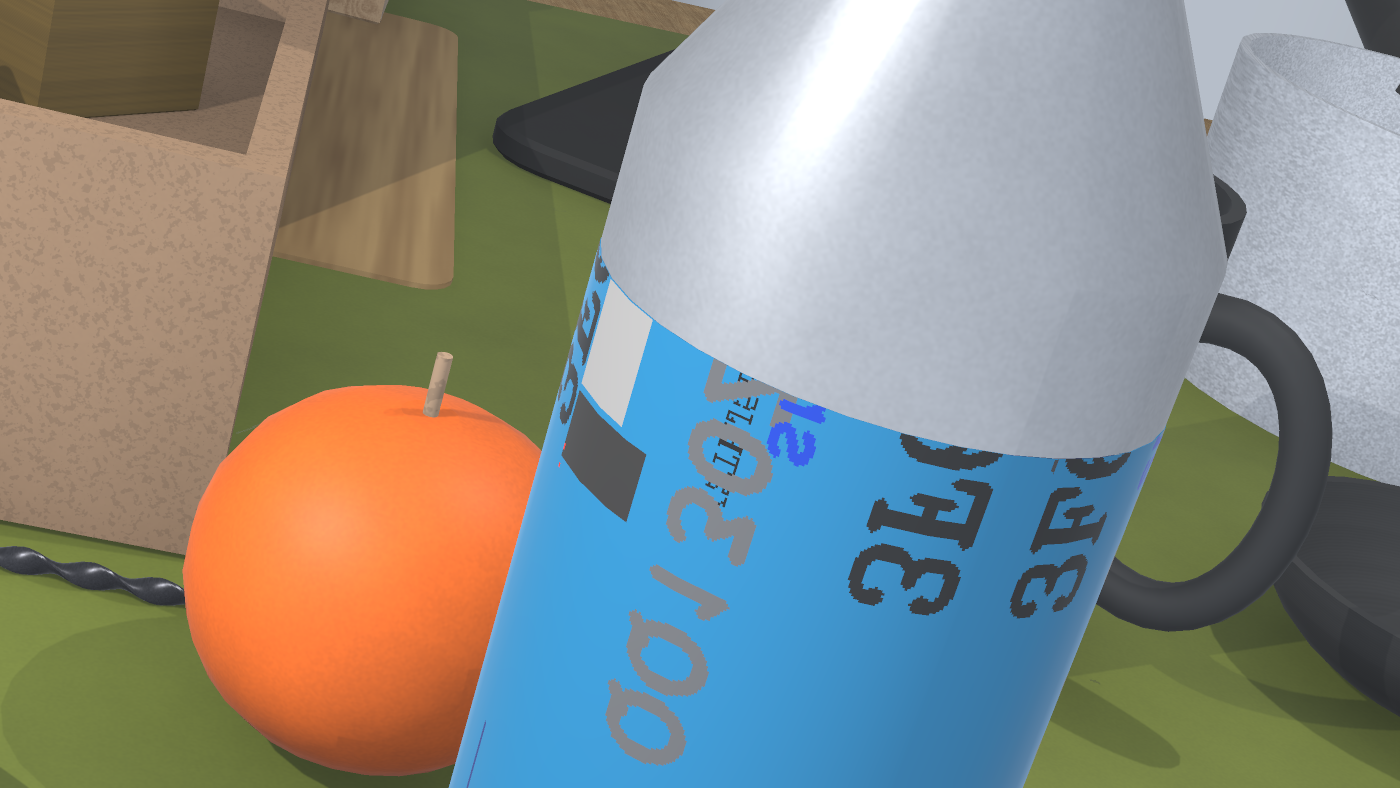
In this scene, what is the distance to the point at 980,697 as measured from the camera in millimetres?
238

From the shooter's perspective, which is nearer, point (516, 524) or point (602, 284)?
point (602, 284)

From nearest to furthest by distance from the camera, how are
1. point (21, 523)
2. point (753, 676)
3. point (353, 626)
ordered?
point (753, 676) → point (353, 626) → point (21, 523)

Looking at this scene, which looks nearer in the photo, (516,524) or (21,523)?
(516,524)

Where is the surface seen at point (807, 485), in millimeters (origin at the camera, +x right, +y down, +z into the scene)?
(11, 10, 223)

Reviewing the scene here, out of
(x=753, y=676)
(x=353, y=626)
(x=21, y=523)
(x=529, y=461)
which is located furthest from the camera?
(x=21, y=523)

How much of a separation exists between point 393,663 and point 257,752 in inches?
1.66

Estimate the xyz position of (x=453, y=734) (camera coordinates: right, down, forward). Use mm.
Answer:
(-38, 52, 323)

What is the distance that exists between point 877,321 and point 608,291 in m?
0.037

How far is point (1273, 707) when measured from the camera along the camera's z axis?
0.459 m

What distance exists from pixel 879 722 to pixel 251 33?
0.518m

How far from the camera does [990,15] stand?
21.6 cm

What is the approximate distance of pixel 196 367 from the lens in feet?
1.222

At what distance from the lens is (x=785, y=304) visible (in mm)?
219

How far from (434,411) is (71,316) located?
78 millimetres

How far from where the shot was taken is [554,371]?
0.519m

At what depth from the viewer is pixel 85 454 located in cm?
37.7

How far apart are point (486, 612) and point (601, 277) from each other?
8.9 cm

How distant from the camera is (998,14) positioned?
8.50 inches

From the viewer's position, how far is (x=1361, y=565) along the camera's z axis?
52.0 cm

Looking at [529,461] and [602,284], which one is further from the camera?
[529,461]

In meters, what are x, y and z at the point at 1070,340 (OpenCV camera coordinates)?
(0.038, -0.006, 0.218)
